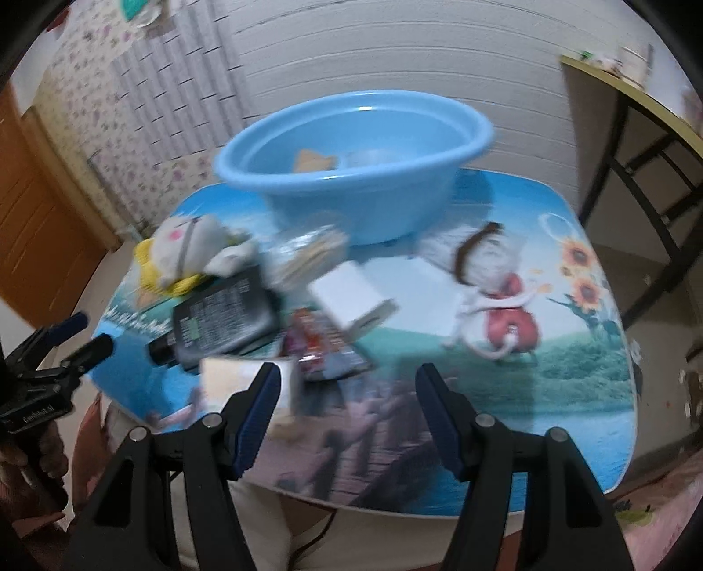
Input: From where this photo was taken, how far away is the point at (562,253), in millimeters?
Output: 200 millimeters
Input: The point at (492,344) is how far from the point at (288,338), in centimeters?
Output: 13.9 centimeters
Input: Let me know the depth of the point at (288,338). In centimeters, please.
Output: 17.0 centimeters
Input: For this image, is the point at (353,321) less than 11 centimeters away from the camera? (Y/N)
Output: N
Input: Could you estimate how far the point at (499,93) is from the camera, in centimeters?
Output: 47.7 centimeters
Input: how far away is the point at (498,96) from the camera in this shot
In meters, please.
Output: 0.485 meters
